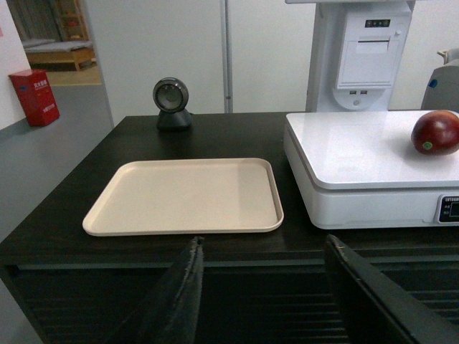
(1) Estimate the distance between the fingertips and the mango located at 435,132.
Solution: 39.9 centimetres
